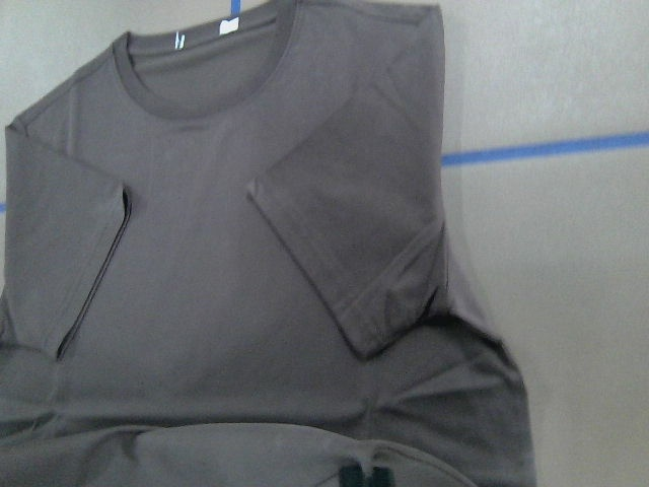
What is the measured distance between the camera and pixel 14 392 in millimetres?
433

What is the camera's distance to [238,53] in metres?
0.435

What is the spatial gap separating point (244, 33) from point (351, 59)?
11.1 centimetres

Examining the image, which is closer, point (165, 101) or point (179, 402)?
point (179, 402)

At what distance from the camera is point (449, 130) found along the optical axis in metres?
0.366

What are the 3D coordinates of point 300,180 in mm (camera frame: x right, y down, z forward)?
(-21, -52, 391)

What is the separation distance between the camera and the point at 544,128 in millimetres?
346

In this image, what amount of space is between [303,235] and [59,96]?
318 mm

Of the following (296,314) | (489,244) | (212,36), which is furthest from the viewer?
(212,36)

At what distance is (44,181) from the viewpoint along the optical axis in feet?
1.547

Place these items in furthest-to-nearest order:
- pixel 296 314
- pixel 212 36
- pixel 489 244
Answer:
pixel 212 36 → pixel 296 314 → pixel 489 244

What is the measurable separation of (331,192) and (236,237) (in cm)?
9.0

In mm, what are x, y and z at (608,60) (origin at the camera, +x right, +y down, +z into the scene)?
(208, -133, 343)

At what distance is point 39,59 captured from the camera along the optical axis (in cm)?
51.0

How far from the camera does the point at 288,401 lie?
358 millimetres

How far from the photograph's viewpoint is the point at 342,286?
1.187 ft

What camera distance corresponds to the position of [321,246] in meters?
0.373

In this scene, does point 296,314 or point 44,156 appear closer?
point 296,314

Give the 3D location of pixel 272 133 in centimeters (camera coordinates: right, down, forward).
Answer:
(-4.7, -9.4, 40.8)

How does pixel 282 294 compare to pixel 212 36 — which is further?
pixel 212 36

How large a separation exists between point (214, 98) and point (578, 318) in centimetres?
34.9

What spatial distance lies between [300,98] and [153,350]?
250mm

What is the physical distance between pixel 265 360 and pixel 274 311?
3.9cm
